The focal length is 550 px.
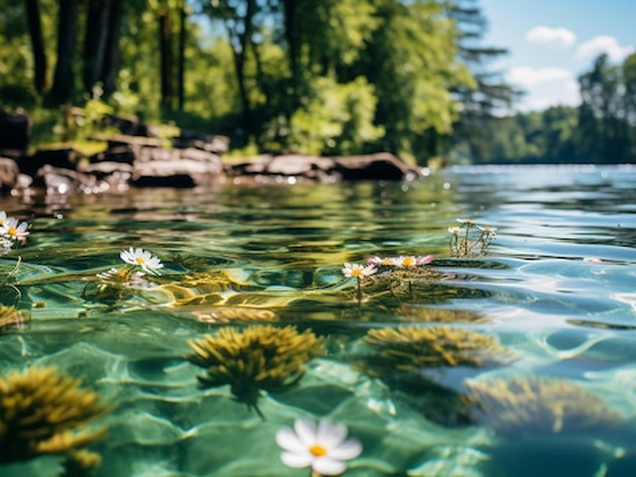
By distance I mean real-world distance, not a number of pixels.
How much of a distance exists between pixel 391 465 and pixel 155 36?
99.7ft

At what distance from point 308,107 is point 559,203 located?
15292 millimetres

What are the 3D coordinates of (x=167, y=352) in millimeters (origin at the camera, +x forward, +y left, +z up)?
(1790, 491, -372)

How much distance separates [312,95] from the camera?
74.5 feet

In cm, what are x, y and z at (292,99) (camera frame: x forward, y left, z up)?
(2232, 103, 566)

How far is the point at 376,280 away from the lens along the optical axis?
2681mm

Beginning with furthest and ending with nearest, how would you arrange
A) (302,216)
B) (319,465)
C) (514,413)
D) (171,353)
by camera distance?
(302,216)
(171,353)
(514,413)
(319,465)

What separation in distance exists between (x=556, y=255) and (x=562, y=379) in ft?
6.89

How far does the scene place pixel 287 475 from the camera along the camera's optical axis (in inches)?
47.7

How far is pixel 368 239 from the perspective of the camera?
441cm

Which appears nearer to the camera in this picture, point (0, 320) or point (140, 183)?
point (0, 320)

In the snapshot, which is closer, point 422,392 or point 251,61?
point 422,392

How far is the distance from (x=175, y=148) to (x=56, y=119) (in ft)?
11.3

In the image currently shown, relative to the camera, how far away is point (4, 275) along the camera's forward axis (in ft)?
9.36

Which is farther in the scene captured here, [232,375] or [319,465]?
[232,375]

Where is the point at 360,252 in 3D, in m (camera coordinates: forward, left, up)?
(3.72, -0.29, -0.09)

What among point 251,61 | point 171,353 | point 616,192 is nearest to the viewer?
point 171,353

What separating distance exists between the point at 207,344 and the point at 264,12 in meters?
24.2

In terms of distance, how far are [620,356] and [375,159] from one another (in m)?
16.3

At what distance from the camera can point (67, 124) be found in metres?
14.6

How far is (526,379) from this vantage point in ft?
5.10

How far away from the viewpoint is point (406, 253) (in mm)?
3646

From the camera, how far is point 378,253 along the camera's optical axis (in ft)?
12.1
